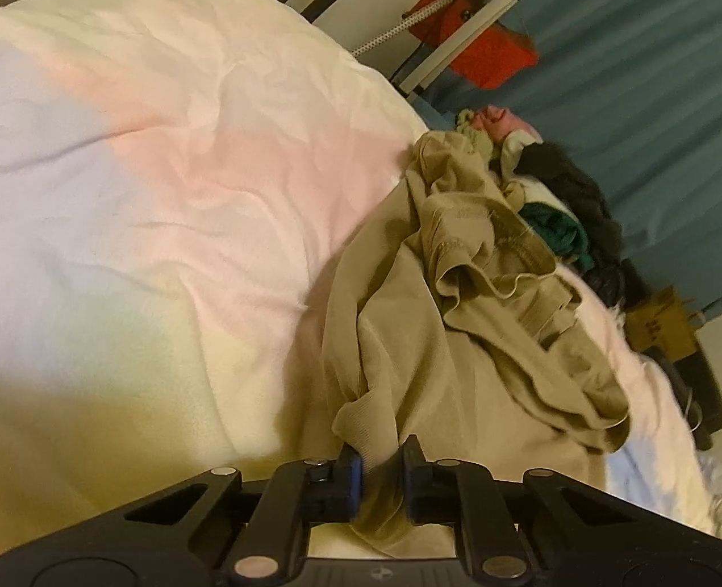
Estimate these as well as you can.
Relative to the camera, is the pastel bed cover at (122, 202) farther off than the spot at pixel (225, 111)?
no
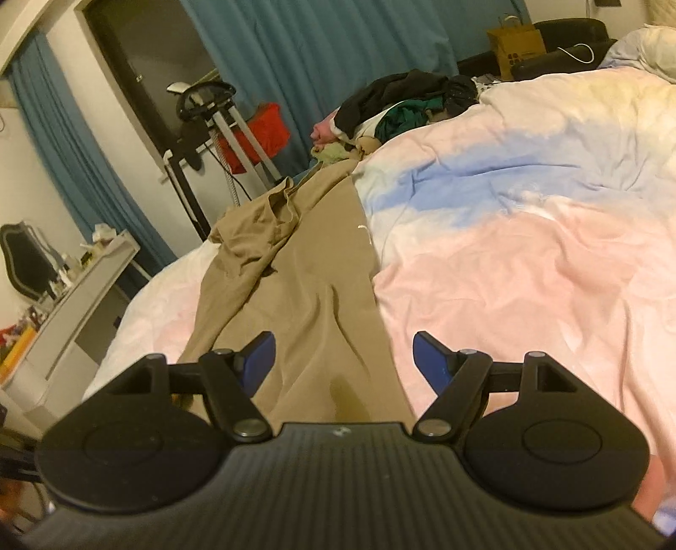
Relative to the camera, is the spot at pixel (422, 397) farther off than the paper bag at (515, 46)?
no
